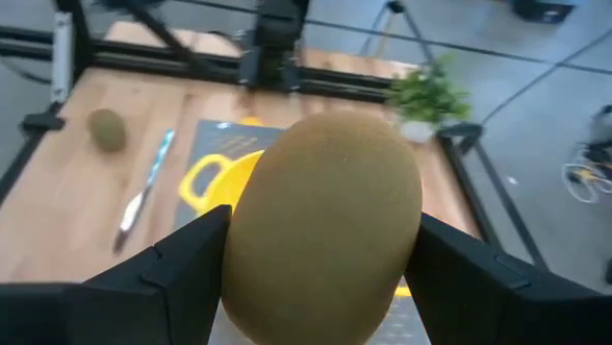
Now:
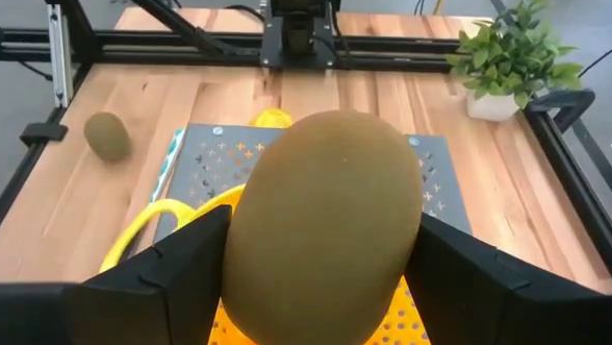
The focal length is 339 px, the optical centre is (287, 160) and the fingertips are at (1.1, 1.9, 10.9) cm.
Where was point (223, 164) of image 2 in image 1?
[224, 153]
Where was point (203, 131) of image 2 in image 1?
[207, 126]
